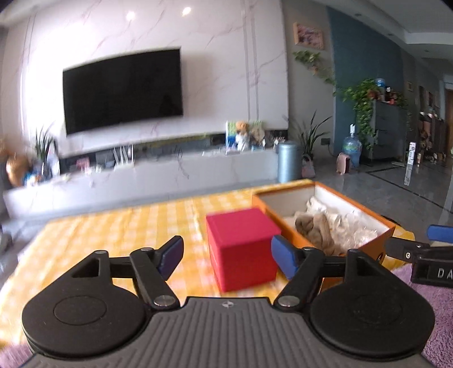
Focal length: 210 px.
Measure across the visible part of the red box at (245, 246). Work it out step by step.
Physical size ≈ 13.8 cm
Edge pixels: (240, 210), (252, 286)
Size in the image = √((252 - 240)² + (286 - 210)²) = 77 px
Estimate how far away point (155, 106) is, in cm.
174.4
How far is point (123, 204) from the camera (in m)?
1.728
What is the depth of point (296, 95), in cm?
219.0
